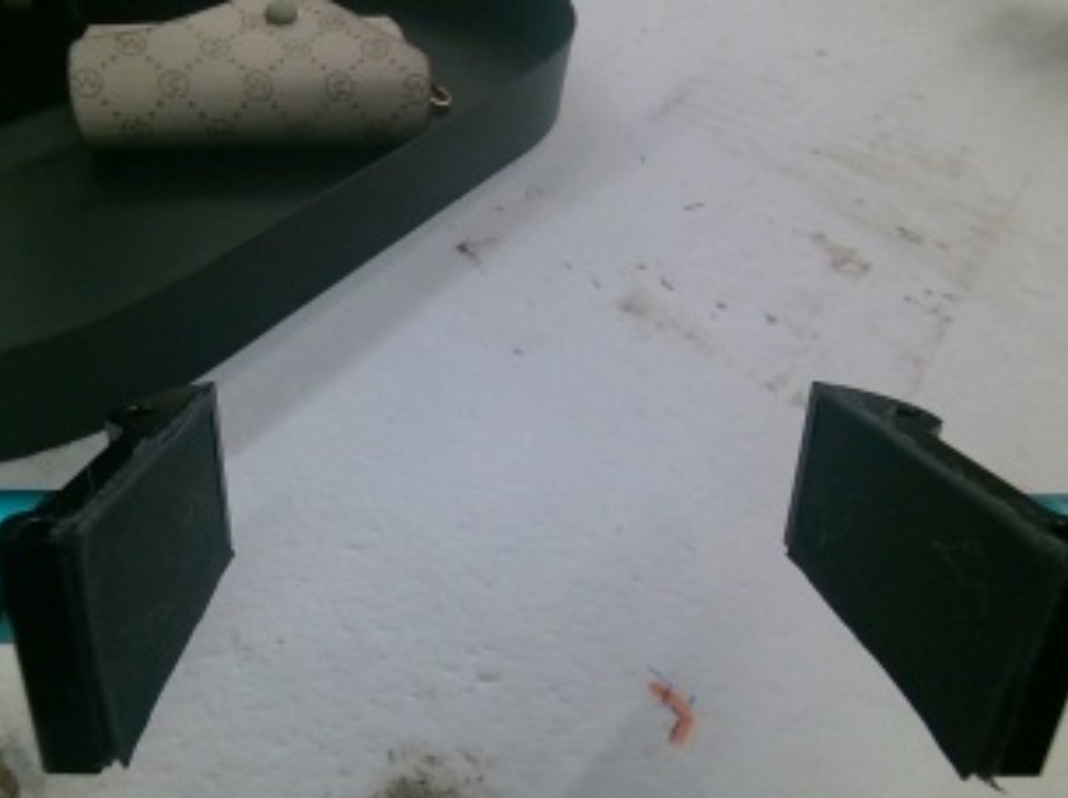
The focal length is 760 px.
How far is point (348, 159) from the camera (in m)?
0.251
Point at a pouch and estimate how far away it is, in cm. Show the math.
Location: (246, 71)
Endpoints: (68, 73), (428, 73)
Span in the image = 428 - 68 = 360 px
True span ~ 10.7 cm
Distance from the camera = focal length * true span / span in the image = 760 * 10.7 / 360 = 22.6 cm
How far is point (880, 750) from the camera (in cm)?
13.6
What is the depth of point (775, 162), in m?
0.271
